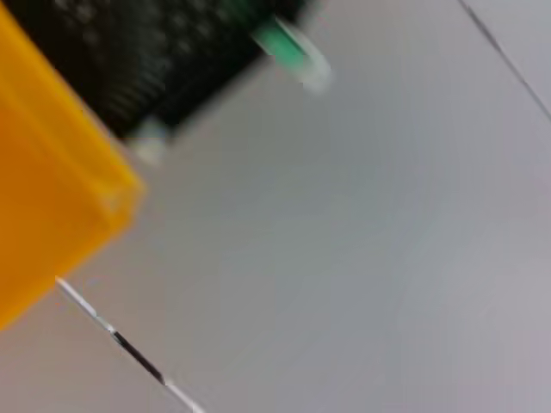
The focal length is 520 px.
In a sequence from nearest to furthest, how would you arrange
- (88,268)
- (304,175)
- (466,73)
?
(88,268) < (304,175) < (466,73)

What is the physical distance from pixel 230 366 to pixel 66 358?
0.112 meters

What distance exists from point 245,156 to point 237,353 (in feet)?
0.480

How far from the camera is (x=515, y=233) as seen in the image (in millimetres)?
459

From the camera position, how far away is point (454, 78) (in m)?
0.455

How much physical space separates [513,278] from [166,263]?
0.970ft

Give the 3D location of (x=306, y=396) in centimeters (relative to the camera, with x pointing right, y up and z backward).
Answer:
(1.9, -14.3, -39.8)

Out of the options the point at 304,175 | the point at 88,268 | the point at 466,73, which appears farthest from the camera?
the point at 466,73

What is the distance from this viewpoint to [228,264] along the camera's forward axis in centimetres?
38.4

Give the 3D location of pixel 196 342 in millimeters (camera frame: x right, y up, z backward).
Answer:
(-61, -97, -376)

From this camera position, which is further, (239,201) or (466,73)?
(466,73)

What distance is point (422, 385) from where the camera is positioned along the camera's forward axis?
0.427 m

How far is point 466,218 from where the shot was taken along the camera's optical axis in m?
0.445

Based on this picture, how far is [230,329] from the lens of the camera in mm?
383

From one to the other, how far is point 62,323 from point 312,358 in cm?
18.1

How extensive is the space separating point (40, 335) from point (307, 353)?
19.0cm

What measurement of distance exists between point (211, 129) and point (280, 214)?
8.2cm

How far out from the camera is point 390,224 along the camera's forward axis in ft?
1.390

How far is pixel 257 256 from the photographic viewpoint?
1.283 feet

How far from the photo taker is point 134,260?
36.5cm

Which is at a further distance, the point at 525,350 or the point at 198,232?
the point at 525,350

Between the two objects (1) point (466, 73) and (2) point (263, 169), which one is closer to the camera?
(2) point (263, 169)

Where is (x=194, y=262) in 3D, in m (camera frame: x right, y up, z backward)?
(-0.063, -0.040, -0.377)
